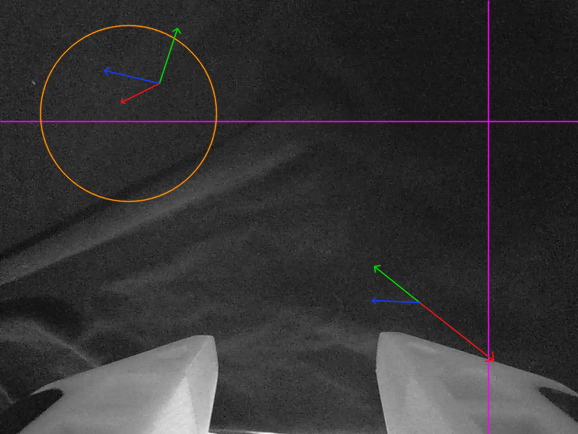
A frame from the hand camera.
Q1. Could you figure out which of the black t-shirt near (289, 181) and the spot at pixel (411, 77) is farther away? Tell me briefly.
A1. That's the black t-shirt near (289, 181).

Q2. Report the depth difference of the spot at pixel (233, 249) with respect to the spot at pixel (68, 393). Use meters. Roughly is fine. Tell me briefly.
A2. About 0.12 m further away.

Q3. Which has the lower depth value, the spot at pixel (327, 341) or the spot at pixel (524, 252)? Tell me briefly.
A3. The spot at pixel (524, 252) sits closer.

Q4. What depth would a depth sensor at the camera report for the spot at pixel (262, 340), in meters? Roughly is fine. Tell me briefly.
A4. I'd say 0.19 m.

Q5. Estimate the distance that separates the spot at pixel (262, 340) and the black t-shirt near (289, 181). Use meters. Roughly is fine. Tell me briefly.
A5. Estimated: 0.08 m.

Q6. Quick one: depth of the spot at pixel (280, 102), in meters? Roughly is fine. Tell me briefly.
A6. Maybe 0.16 m.

